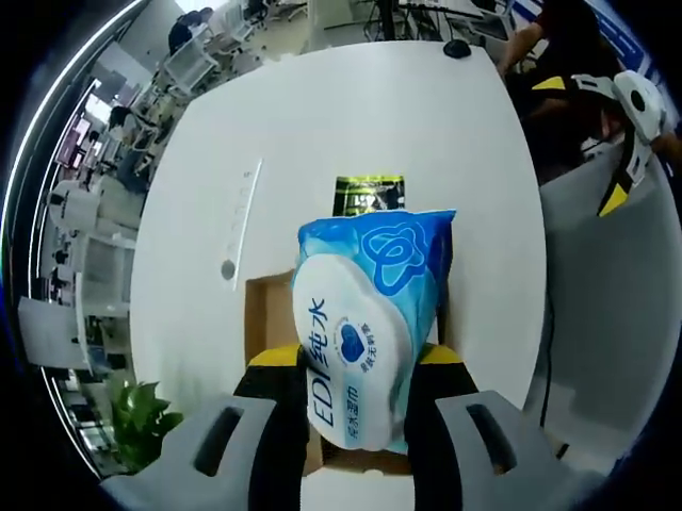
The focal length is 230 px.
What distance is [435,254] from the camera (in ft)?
0.29

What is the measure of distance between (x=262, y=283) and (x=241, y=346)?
5.99 inches

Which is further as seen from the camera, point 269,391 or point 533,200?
point 533,200

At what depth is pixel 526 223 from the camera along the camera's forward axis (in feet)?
0.98

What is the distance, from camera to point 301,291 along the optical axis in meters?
0.11

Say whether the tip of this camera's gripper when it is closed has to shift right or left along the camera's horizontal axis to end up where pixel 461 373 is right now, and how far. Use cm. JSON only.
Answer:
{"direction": "right", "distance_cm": 4.5}

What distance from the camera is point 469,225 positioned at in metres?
0.32

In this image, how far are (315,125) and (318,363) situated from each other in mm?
467

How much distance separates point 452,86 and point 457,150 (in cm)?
19.3

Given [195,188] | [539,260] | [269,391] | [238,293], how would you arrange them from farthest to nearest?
[195,188], [238,293], [539,260], [269,391]

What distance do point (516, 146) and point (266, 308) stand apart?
0.56 metres

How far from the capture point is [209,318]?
40.6 cm

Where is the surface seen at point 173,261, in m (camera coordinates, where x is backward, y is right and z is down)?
(-0.471, -0.483, 0.037)

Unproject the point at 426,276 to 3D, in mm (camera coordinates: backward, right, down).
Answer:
(-84, 29, 11)

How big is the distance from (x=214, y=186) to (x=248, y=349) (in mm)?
393

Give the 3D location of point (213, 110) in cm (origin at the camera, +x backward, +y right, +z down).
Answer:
(-57.4, -48.4, -48.3)

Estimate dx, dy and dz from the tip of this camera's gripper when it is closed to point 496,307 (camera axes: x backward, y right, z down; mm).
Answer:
(-166, 227, 42)

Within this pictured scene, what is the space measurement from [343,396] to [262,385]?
3.6 centimetres

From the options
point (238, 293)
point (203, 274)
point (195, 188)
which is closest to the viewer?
point (238, 293)

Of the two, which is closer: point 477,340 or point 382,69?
point 477,340

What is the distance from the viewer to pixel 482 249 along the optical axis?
31.2 cm

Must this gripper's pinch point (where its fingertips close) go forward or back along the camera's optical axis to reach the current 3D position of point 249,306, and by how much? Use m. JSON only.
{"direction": "forward", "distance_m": 0.218}

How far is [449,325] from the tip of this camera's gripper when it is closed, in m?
0.24

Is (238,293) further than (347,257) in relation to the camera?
Yes

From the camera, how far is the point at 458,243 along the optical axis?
0.32m

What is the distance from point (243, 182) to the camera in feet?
1.47

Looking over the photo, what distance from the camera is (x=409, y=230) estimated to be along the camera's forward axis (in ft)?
0.31
